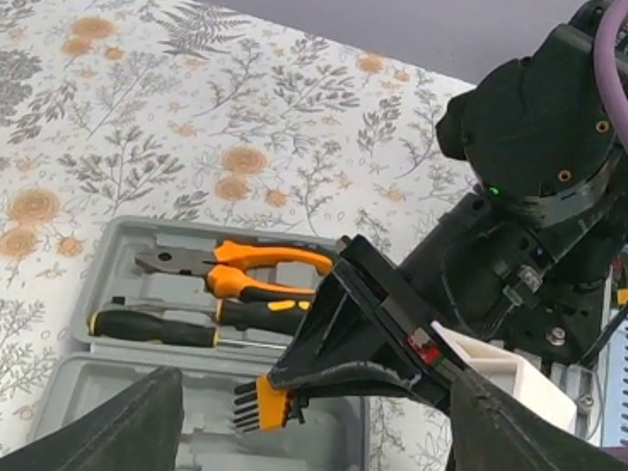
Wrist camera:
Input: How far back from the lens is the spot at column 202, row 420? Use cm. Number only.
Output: 40.5
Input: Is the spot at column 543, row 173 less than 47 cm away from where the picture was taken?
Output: yes
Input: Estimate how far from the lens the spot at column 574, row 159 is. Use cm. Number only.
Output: 24.3
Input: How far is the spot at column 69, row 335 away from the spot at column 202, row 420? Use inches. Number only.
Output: 4.8
